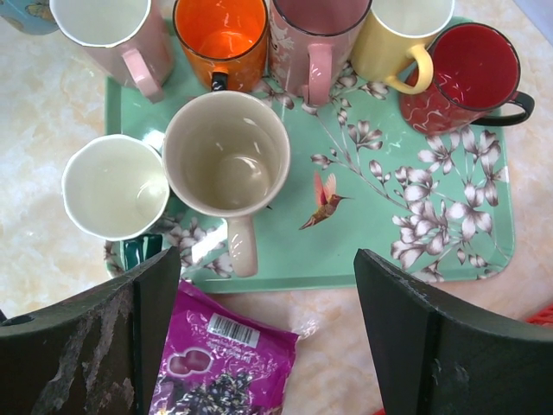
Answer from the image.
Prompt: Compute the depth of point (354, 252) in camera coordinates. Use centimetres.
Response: Depth: 37.8 centimetres.

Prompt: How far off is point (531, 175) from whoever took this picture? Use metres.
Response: Looks like 0.401 metres.

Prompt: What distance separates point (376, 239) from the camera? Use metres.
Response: Roughly 0.380 metres.

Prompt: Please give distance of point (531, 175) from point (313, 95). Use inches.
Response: Around 11.8 inches, point to point.

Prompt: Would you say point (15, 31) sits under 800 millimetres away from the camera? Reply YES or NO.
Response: YES

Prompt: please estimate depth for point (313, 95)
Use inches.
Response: It's 11.5 inches away.

